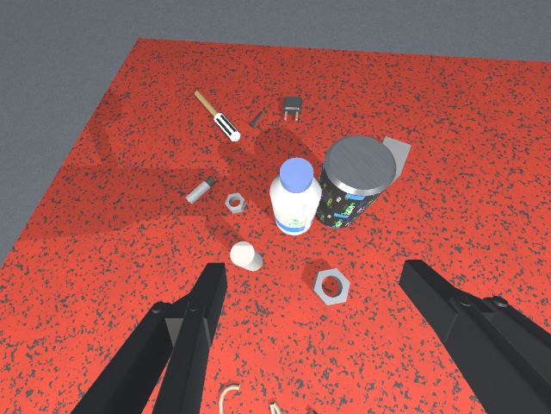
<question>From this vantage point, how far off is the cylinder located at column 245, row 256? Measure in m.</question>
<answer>0.222</answer>
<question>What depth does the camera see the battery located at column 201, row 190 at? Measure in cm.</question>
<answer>32.0</answer>
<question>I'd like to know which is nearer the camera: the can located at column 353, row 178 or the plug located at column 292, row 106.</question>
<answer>can</answer>
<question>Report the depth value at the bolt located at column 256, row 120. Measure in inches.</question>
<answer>14.5</answer>
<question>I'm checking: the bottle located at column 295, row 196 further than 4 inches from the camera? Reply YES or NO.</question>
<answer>YES</answer>
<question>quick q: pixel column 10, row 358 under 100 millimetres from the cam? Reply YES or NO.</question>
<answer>NO</answer>
